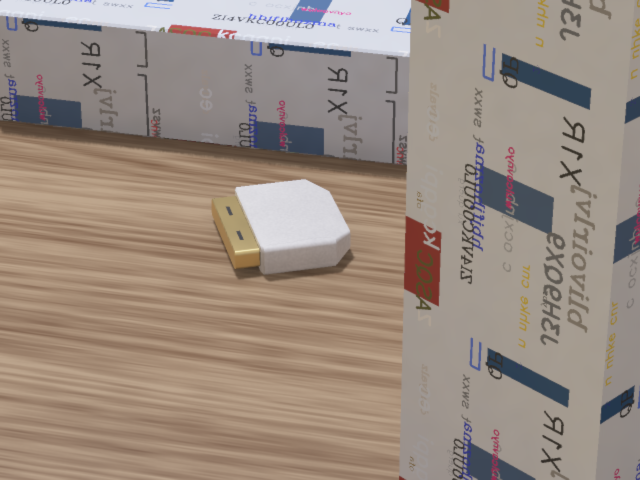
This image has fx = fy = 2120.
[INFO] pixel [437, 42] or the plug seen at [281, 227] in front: Pixel [437, 42]
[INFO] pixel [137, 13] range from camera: 683 millimetres
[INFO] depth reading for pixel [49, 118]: 698 millimetres
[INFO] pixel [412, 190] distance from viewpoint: 471 millimetres
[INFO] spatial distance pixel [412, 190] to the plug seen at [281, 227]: 156 millimetres
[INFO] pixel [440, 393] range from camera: 489 millimetres
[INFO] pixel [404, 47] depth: 661 millimetres
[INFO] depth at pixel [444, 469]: 498 millimetres
